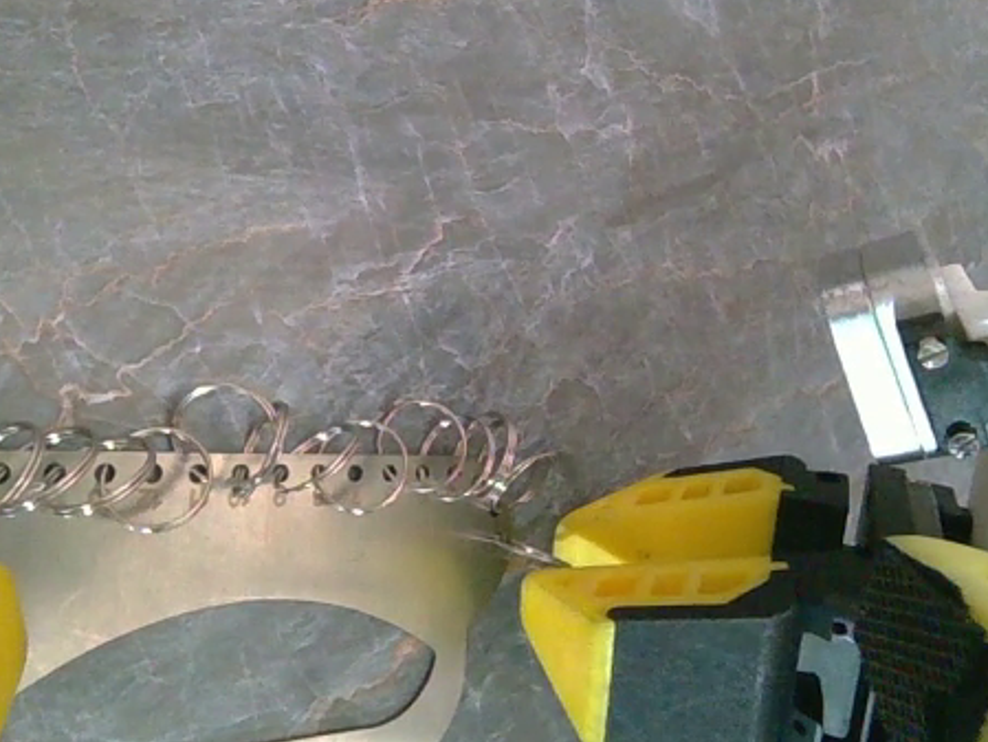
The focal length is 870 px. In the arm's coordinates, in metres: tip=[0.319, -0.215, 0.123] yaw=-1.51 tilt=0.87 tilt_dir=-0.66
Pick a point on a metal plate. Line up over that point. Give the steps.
Metal plate: pixel (97, 582)
Spot straight below the gripper: (121, 502)
Gap right in the picture ~ -0.004 m
Gap up in the picture ~ -0.016 m
Picture right, in the arm's axes = (cos(yaw), sin(yaw)) = (cos(-1.51), sin(-1.51)) = (0.061, -0.998)
Picture up, in the arm's axes = (-sin(yaw), cos(yaw)) = (0.998, 0.061)
Move = gap right * picture right + gap up * picture up = -0.004 * (0.061, -0.998) + (-0.016) * (0.998, 0.061) = (-0.016, 0.003) m
Goal = tip + move = (0.319, -0.215) + (-0.016, 0.003) = (0.303, -0.212) m
Length of the move = sqrt((-0.016)**2 + 0.003**2) = 0.016 m
Lined up before moving (within 0.02 m)? 0.016 < 0.02, so yes
